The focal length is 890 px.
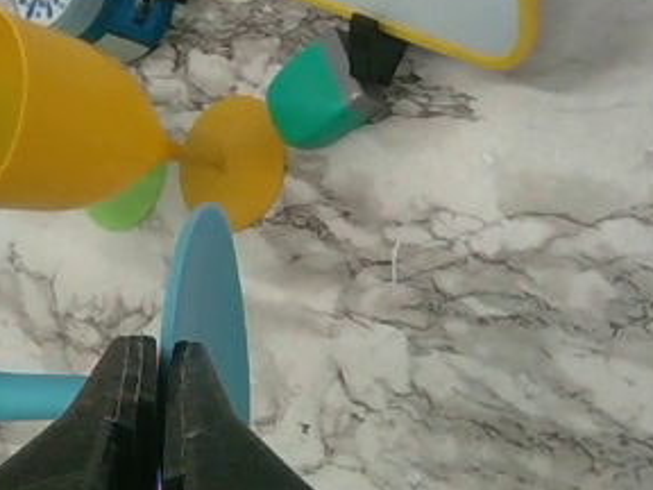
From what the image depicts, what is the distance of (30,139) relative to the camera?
1.088 ft

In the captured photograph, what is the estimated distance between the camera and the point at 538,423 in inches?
14.92

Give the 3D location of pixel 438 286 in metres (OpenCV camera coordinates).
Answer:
(0.049, 0.019, 0.409)

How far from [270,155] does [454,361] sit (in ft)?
0.474

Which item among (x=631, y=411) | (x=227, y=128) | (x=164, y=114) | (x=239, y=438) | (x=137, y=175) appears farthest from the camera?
(x=164, y=114)

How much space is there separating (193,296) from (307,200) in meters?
0.297

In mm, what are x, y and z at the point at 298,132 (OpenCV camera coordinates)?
(-15, -54, 434)

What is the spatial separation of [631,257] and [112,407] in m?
0.297

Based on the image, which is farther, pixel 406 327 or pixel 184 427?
pixel 406 327

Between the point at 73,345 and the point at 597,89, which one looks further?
the point at 73,345

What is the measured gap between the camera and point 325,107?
1.392ft

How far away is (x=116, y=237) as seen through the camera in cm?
53.1

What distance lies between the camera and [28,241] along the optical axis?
0.580m

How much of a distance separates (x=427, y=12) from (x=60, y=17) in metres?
0.212

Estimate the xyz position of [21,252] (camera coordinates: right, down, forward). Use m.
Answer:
(-0.207, 0.005, 0.584)

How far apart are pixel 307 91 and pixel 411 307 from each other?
0.373ft

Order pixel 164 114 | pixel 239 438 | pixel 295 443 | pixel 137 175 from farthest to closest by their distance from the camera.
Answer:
1. pixel 164 114
2. pixel 295 443
3. pixel 137 175
4. pixel 239 438

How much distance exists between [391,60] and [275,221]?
0.105 m

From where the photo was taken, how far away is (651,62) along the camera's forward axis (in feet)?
1.203

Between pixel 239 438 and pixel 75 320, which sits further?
pixel 75 320

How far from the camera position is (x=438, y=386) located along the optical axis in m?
0.405

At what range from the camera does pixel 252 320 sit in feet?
1.531

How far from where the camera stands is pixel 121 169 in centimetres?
38.6
